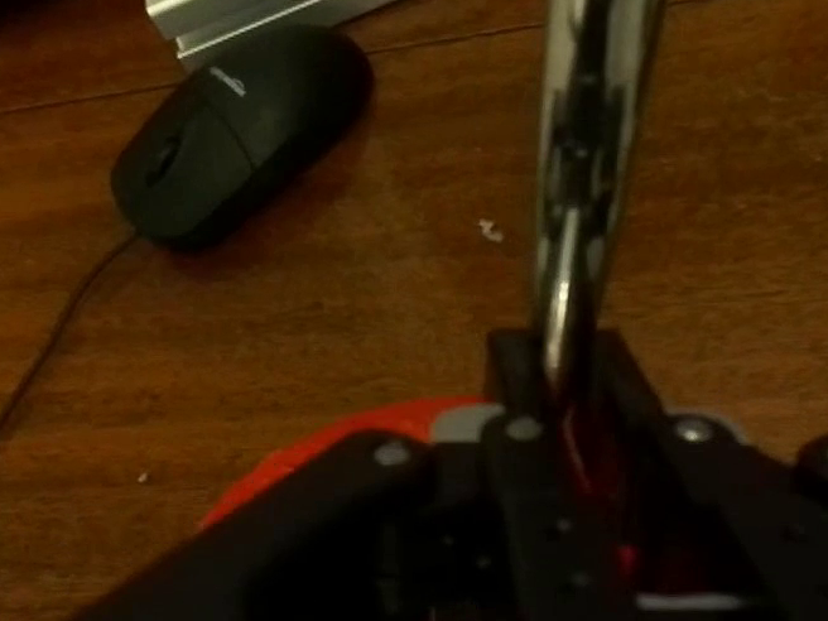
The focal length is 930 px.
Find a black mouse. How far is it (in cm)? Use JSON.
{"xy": [265, 106], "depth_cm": 31.7}
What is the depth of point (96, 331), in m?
0.32
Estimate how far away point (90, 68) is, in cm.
40.2
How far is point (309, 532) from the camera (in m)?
0.10
